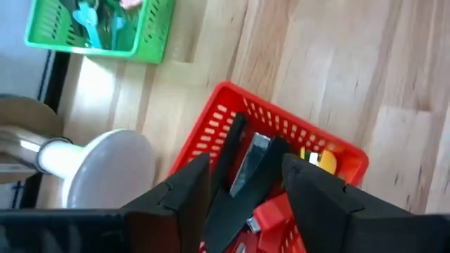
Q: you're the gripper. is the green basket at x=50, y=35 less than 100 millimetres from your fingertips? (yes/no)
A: No.
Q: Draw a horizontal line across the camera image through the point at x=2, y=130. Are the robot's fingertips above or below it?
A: Below.
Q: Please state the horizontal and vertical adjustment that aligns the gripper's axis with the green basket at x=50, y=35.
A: 220 millimetres left, 68 millimetres up.
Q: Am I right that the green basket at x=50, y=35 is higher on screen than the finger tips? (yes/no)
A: Yes.
